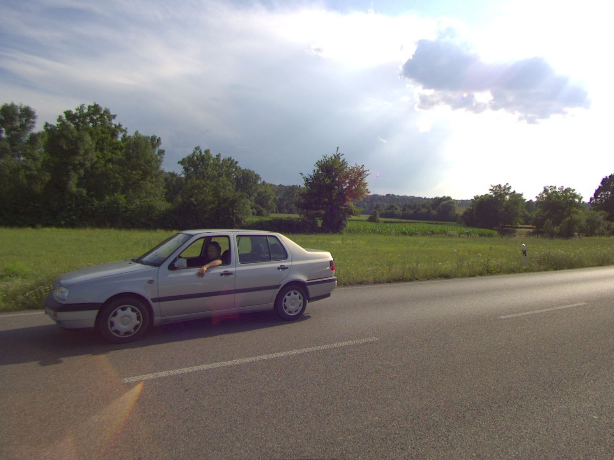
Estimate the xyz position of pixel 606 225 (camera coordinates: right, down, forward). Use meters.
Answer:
(60.11, -0.76, 75.30)

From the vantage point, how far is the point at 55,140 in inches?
1397

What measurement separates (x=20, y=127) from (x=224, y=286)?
145ft

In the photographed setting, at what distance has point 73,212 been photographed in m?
35.5

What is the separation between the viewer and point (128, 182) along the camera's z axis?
1655 inches

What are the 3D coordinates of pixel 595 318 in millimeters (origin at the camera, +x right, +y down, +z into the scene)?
(5025, 1488, 6535)

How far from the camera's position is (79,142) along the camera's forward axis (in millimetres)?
35916

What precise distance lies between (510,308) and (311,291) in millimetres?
4024

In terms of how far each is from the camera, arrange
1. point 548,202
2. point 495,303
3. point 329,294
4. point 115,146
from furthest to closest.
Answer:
point 548,202 → point 115,146 → point 495,303 → point 329,294

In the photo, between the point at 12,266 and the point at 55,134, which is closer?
the point at 12,266

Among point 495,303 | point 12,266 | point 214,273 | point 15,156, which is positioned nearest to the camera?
point 214,273

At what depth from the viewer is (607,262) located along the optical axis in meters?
18.4

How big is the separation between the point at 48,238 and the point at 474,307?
19.7 meters

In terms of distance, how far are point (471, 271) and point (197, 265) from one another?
1053cm

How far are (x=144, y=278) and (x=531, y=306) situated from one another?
714cm

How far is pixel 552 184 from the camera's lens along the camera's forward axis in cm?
7222

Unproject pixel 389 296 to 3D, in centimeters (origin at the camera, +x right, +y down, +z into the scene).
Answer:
(181, 140, 824)

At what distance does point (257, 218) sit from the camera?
134 feet

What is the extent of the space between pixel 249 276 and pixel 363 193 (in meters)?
37.3

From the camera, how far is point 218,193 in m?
39.4

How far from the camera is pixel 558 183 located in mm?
73997

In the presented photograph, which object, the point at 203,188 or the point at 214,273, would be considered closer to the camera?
the point at 214,273

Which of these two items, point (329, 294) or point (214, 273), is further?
point (329, 294)
